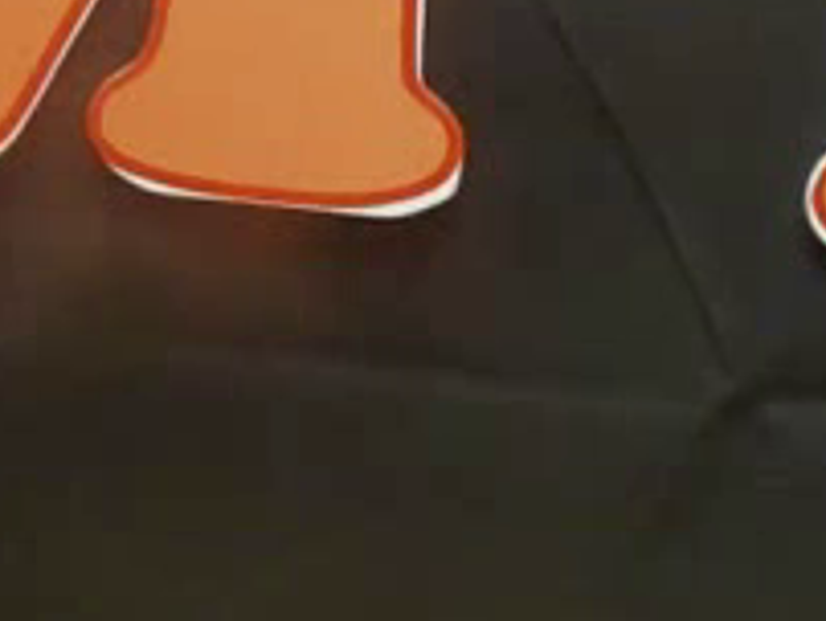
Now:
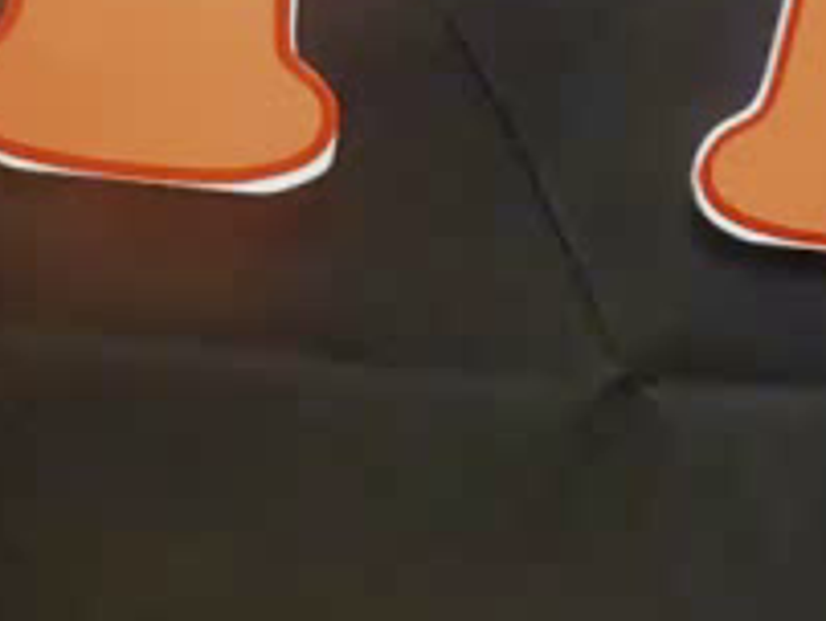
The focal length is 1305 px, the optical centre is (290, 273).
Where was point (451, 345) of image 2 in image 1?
[574, 363]
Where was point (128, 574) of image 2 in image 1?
[260, 581]
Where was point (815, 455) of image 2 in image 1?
out of view
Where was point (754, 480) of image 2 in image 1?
out of view
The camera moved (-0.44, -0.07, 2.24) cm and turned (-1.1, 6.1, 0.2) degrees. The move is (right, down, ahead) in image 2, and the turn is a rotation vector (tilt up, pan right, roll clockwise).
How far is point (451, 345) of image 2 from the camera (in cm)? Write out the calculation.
Match in image 1: (574, 363)
Lens distortion: too large to triangulate
Depth by eye ≈ 52.7 cm
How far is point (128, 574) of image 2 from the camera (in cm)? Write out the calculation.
Match in image 1: (260, 581)
Lens distortion: too large to triangulate
Depth by eye ≈ 55.7 cm
